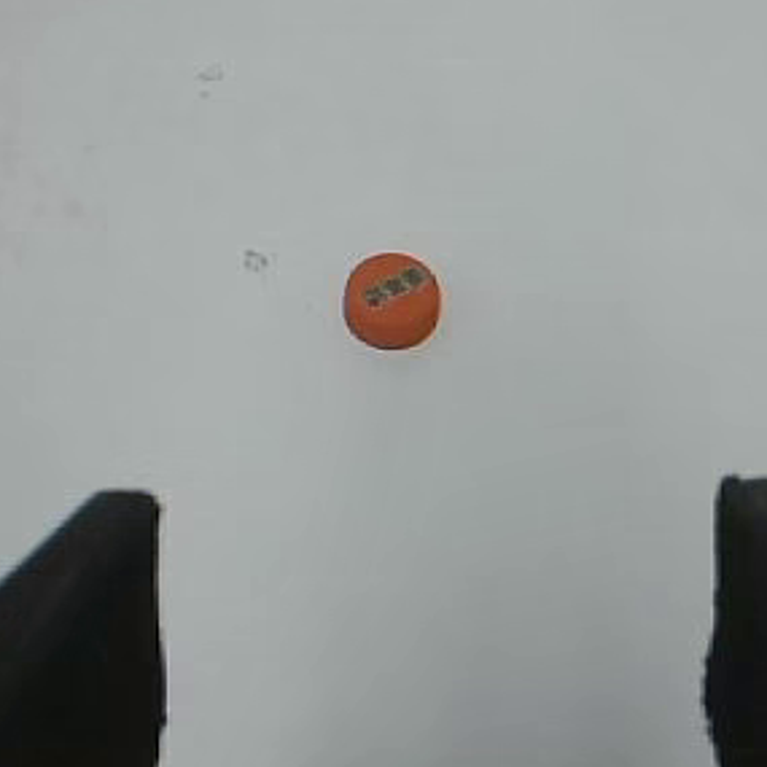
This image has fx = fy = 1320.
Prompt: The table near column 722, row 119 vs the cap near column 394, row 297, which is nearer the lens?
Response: It's the cap.

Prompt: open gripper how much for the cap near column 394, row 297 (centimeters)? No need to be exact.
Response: Maybe 3 cm.

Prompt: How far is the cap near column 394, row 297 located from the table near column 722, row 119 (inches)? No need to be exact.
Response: Around 6 in.

